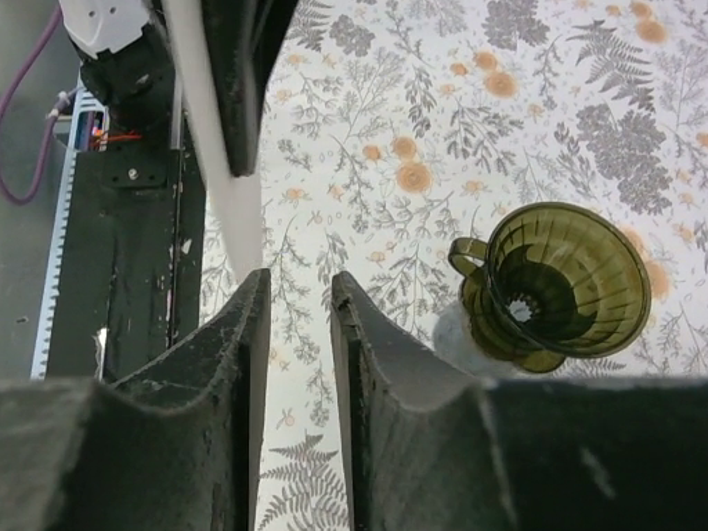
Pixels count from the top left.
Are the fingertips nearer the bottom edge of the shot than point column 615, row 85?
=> Yes.
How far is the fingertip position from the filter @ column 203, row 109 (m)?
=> Approximately 0.053m.
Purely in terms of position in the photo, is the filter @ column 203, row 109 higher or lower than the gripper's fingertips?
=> Higher.
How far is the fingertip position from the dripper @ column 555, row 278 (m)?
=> Approximately 0.310m.
